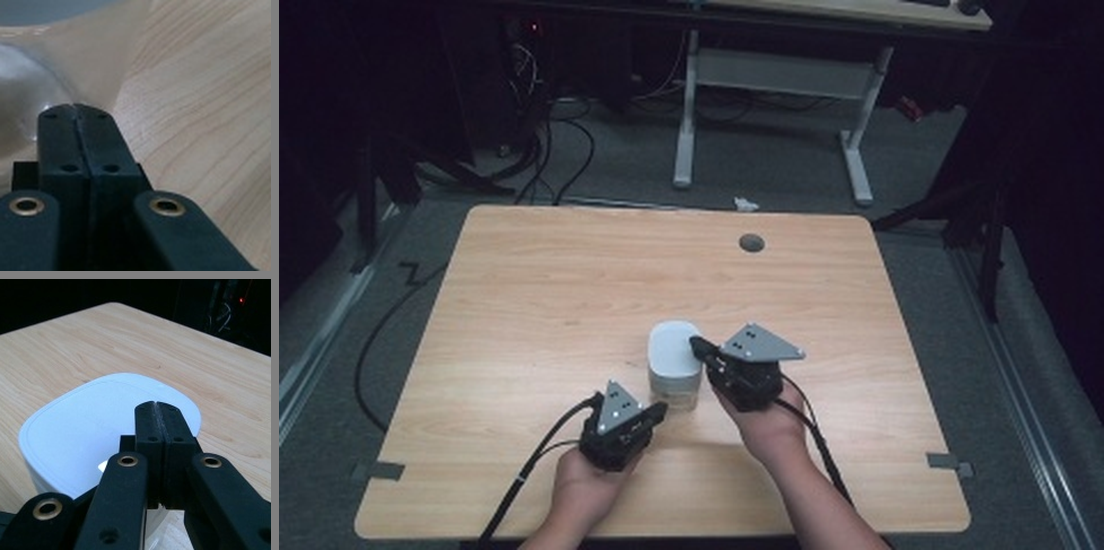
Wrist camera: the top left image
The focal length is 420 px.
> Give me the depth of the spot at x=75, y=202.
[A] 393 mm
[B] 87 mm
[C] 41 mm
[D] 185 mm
B
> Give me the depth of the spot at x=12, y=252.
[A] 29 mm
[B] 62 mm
B
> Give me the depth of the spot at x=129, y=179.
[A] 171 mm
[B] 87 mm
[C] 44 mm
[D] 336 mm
B
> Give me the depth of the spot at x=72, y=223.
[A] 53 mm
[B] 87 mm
B
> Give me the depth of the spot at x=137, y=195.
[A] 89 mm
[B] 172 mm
A
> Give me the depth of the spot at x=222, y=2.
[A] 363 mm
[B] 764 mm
A
